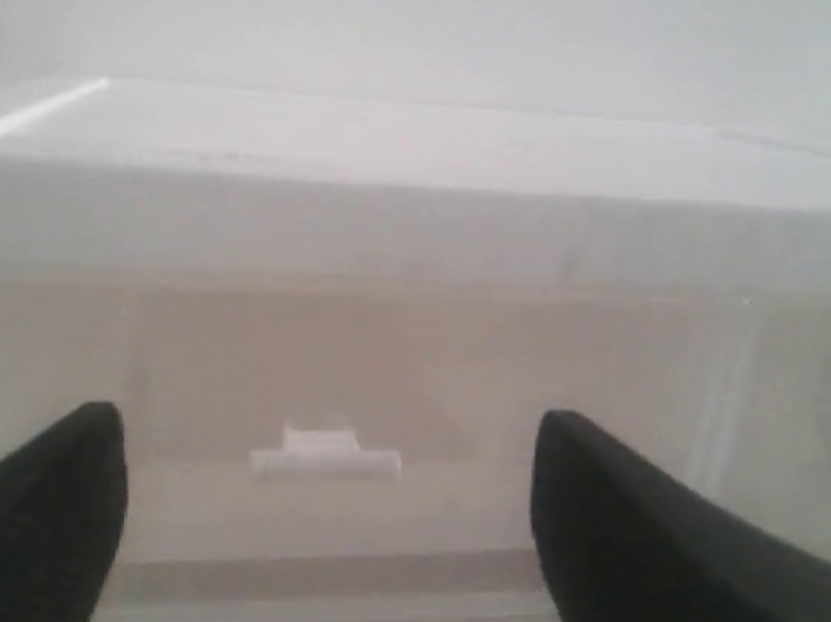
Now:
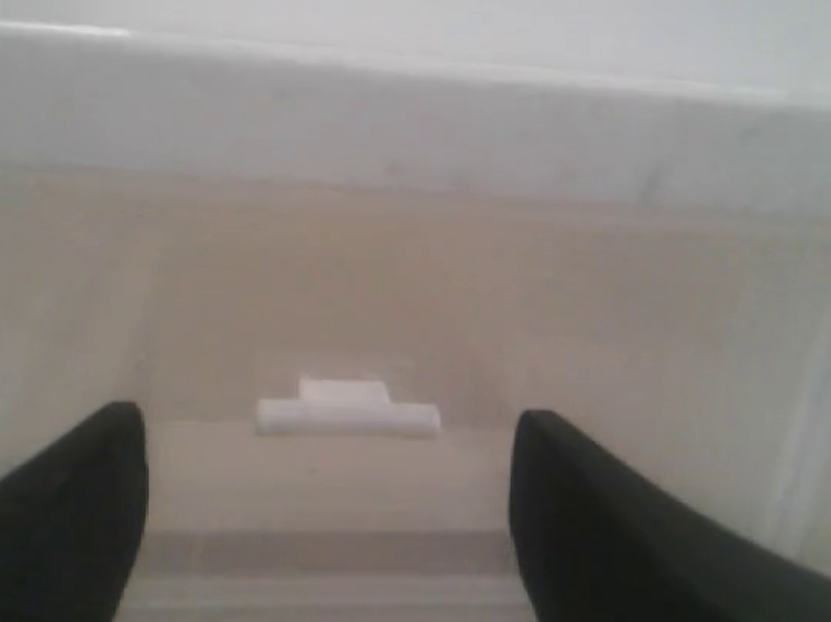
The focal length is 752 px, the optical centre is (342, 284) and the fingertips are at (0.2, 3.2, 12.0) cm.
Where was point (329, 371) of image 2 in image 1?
[309, 425]
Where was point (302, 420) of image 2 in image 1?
[288, 467]
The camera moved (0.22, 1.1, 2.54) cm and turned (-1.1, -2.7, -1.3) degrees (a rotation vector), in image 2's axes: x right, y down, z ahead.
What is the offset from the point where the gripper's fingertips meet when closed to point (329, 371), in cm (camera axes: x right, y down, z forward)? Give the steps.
Same point in image 1: (309, 425)
Lens distortion: small
Without the rotation = (309, 425) rotated by (1.1, 2.7, 1.3) degrees = (341, 410)
Parallax in y = 410 − 371 = 39 px
Pixels from centre = 410 − 284 = 126 px
Depth = (focal length × move down − pixels from centre × move ahead) ÷ parallax = (752 × 1.1 − 126 × 2.54) ÷ 39 = (827.2 − 320.04) ÷ 39 = 507.16 ÷ 39 = 13.0 cm
Right of the camera = (x − centre x) × depth ÷ focal length = (329 − 342) × 13.0 ÷ 752 = -0.2 cm
Down from the camera = (y − centre y) × depth ÷ focal length = (371 − 284) × 13.0 ÷ 752 = 1.5 cm
From the fingertips = (right, down, depth) − fingertips = (-0.2, 1.5, 13.0) − (0.2, 3.2, 12.0) = (-0.4, -1.7, 1.0) cm
Between the fingers? no
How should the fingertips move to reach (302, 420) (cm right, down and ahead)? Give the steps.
Same point in image 1: (288, 467)
Lens distortion: small
Without the rotation = (288, 467) rotated by (1.1, 2.7, 1.3) degrees = (320, 450)
Parallax in y = 450 − 420 = 30 px
Pixels from centre = 450 − 284 = 166 px
Depth = (focal length × move down − pixels from centre × move ahead) ÷ parallax = (752 × 1.1 − 166 × 2.54) ÷ 30 = (827.2 − 421.64) ÷ 30 = 405.56 ÷ 30 = 13.5 cm
Right of the camera = (x − centre x) × depth ÷ focal length = (302 − 342) × 13.5 ÷ 752 = -0.7 cm
Down from the camera = (y − centre y) × depth ÷ focal length = (420 − 284) × 13.5 ÷ 752 = 2.4 cm
From the fingertips = (right, down, depth) − fingertips = (-0.7, 2.4, 13.5) − (0.2, 3.2, 12.0) = (-0.9, -0.8, 1.5) cm
Between the fingers? no
